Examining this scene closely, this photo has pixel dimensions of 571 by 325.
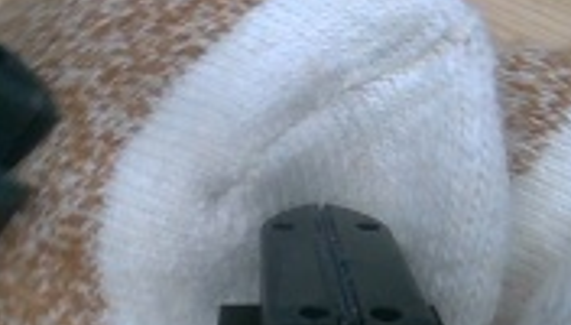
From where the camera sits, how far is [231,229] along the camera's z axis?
0.09 m

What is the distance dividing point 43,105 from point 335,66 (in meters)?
0.04

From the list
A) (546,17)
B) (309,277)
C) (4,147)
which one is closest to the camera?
(309,277)

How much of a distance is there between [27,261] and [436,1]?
69 millimetres

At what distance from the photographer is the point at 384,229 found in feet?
0.29

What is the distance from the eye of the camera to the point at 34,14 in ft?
0.34

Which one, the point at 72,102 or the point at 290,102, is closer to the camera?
the point at 290,102

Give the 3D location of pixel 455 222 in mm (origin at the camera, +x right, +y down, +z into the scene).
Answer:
(21, 8, 88)

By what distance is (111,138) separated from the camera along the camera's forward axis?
0.314ft

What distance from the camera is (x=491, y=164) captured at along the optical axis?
0.09 metres

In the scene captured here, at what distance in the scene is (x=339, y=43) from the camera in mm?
88

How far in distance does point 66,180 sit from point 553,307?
7.2 centimetres

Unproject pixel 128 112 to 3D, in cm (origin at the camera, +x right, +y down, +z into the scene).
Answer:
(-2.1, -0.7, 9.6)

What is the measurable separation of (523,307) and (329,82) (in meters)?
0.04

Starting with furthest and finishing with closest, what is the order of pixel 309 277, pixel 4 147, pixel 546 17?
pixel 546 17, pixel 4 147, pixel 309 277

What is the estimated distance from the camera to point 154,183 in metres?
0.09

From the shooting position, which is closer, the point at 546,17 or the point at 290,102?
the point at 290,102

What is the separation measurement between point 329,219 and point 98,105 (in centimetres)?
4.0

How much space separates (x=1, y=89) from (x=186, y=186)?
0.03 m

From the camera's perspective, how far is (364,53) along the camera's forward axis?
0.09m

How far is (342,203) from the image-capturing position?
94 millimetres

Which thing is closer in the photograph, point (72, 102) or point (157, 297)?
point (157, 297)

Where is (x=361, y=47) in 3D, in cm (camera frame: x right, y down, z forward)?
(0.9, -1.4, 8.8)
